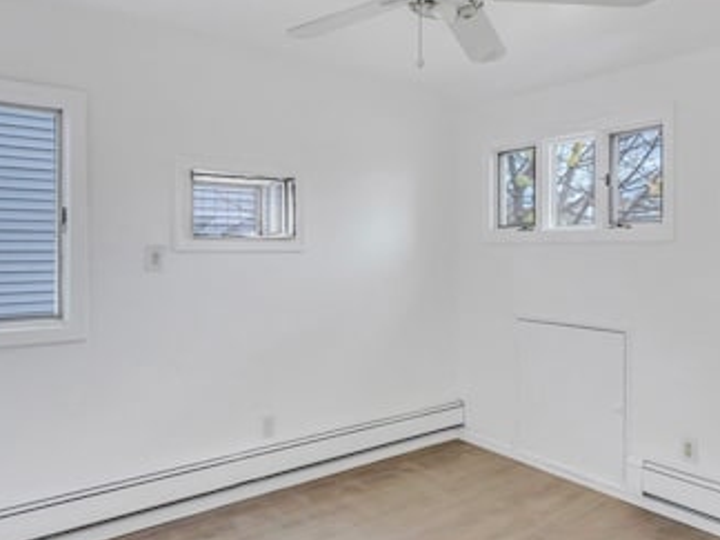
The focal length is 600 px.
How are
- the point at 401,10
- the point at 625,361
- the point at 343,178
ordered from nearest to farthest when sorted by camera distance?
1. the point at 401,10
2. the point at 625,361
3. the point at 343,178

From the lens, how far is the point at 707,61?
8.73 ft

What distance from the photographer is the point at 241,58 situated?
3390 millimetres

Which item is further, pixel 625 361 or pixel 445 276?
pixel 445 276

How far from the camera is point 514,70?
10.8 feet

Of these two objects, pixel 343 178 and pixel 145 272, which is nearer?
pixel 145 272

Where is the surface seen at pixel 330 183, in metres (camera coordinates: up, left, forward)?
(0.54, 0.14, 3.74)

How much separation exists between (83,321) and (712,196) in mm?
3036

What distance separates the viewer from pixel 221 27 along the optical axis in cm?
307

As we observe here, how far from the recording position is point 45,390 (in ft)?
9.75

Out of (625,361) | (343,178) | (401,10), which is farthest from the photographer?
(343,178)

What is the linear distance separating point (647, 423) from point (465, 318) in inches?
60.9

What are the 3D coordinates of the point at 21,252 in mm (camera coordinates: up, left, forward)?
(86, 1422, 2949)

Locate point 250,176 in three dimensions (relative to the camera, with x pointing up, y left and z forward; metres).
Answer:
(0.52, 0.57, 3.48)

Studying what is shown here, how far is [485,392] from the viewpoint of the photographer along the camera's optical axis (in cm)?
409

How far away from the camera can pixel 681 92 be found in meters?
2.79

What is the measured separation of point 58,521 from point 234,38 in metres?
2.40

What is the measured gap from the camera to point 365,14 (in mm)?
1865

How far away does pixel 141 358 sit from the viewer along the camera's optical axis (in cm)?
319

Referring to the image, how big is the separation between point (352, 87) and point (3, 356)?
7.41 feet

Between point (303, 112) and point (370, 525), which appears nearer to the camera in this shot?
point (370, 525)

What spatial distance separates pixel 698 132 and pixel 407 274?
2.06 m

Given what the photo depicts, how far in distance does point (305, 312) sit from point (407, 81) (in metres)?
1.61
